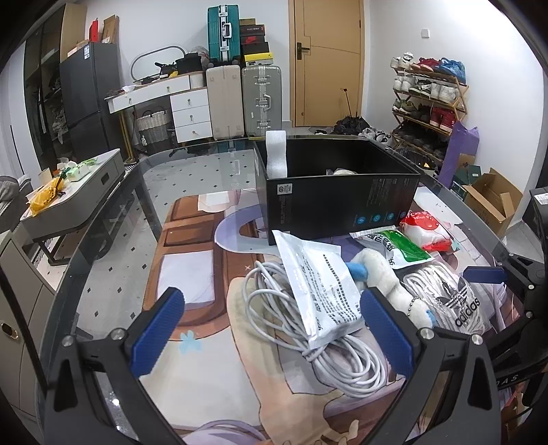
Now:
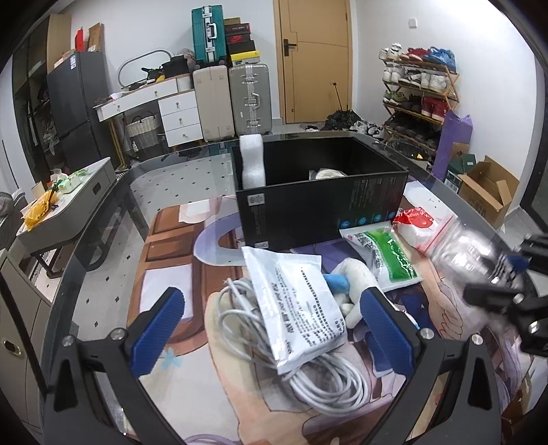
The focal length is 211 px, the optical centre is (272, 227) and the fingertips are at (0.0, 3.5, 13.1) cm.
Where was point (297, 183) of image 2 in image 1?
[321, 177]
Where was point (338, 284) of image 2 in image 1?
[358, 272]
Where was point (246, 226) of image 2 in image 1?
[271, 215]
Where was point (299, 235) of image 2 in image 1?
[319, 227]
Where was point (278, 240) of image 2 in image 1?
[301, 230]
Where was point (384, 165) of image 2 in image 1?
[397, 167]
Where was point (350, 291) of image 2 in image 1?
[368, 279]
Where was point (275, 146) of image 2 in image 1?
[296, 143]
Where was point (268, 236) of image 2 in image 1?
[291, 225]
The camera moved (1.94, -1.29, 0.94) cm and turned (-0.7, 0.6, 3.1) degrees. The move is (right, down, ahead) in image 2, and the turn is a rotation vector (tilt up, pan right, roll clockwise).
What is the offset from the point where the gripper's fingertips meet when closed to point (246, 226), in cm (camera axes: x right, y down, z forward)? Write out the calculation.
Match in image 1: (271, 215)
Lens distortion: small
Without the rotation = (271, 215) rotated by (0.7, -0.6, -3.1) degrees = (268, 213)
Shift in x = 268 - 246 = 22 px
Pixels from centre = 268 - 272 = -4 px
Depth = (focal length × move right - pixels from centre × move ahead) / shift = (211 × 1.94 - (-4) × 0.94) / 22 = (409.34 - (-3.76)) / 22 = 413.1 / 22 = 18.8 cm
Right of the camera = (x - centre x) × depth / focal length = (246 - 272) × 18.8 / 211 = -2.3 cm
Down from the camera = (y - centre y) × depth / focal length = (226 - 227) × 18.8 / 211 = -0.1 cm
From the fingertips = (right, down, depth) - fingertips = (-2.3, -0.1, 18.8) - (0.0, 3.5, 13.1) = (-2.3, -3.6, 5.7) cm
Between the fingers? no
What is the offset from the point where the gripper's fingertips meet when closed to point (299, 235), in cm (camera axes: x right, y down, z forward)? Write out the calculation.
Match in image 1: (319, 227)
Lens distortion: small
Without the rotation = (319, 227) rotated by (0.7, -0.6, -3.1) degrees = (317, 222)
Shift in x = 317 - 299 = 18 px
Pixels from centre = 317 - 272 = 45 px
Depth = (focal length × move right - pixels from centre × move ahead) / shift = (211 × 1.94 - 45 × 0.94) / 18 = (409.34 - 42.3) / 18 = 367.04 / 18 = 20.4 cm
Right of the camera = (x - centre x) × depth / focal length = (299 - 272) × 20.4 / 211 = 2.6 cm
Down from the camera = (y - centre y) × depth / focal length = (235 - 227) × 20.4 / 211 = 0.8 cm
From the fingertips = (right, down, depth) - fingertips = (2.6, 0.8, 20.4) - (0.0, 3.5, 13.1) = (2.6, -2.7, 7.3) cm
Between the fingers? no
